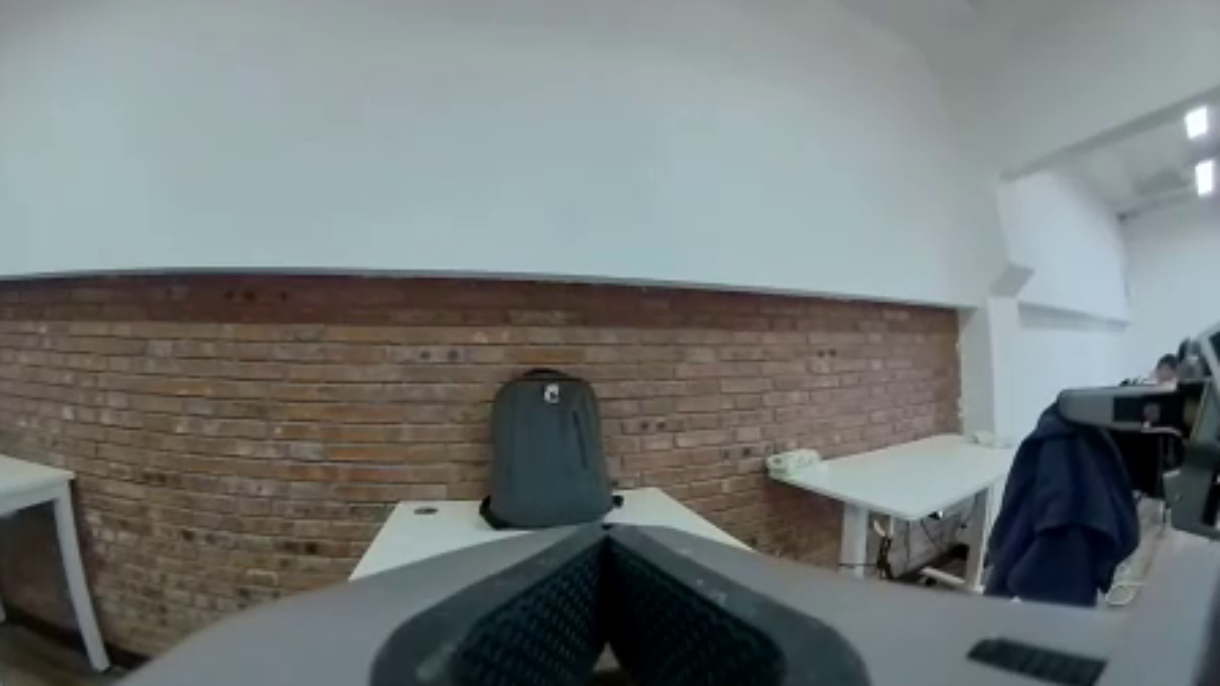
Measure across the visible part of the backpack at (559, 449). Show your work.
Actual size ≈ 27.3 cm
Opposite edges: (494, 449), (603, 449)
Size in the image = 603 - 494 = 109 px
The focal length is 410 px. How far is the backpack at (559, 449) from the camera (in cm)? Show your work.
Distance from the camera = focal length × actual size / size in the image = 410 × 27.3 / 109 = 102.7 cm
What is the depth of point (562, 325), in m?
1.265
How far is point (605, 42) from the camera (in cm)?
124.4
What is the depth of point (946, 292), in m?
1.582
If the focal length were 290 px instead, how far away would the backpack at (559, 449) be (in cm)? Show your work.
Distance from the camera = focal length × actual size / size in the image = 290 × 27.3 / 109 = 72.6 cm
